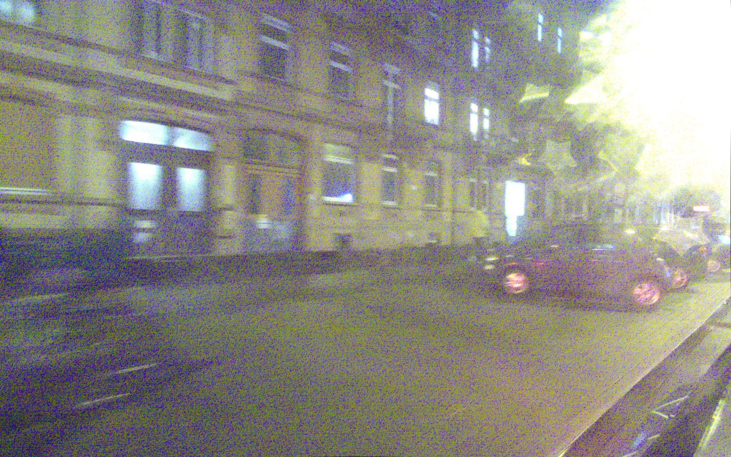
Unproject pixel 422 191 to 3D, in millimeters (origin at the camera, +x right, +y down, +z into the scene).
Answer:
(2829, -1418, 17162)

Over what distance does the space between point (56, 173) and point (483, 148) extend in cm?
1627

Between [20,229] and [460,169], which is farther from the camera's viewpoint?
[460,169]

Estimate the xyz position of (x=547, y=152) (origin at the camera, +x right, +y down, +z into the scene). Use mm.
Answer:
(12411, -4588, 25152)

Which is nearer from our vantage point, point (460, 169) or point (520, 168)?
point (460, 169)

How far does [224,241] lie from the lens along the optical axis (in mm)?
11234

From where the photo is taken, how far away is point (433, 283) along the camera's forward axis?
8222mm

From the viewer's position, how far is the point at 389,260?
11.8 meters

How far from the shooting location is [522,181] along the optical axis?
958 inches

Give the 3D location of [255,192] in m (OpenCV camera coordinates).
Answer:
(-3.42, -0.97, 12.29)

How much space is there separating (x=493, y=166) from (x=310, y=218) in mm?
12048

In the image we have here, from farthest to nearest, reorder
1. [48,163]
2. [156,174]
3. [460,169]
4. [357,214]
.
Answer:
1. [460,169]
2. [357,214]
3. [156,174]
4. [48,163]

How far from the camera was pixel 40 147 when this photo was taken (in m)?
8.78

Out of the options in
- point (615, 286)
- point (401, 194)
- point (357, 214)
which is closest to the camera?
point (615, 286)

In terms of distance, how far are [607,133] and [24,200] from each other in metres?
24.6

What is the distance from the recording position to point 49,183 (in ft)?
28.6

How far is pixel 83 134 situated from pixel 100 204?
166 cm

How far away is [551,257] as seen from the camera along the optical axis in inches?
294

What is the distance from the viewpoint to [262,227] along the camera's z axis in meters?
12.5

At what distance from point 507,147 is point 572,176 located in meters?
9.95

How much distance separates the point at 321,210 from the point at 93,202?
673cm

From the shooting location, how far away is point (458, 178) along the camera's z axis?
18.7m

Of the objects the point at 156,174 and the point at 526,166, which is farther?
the point at 526,166
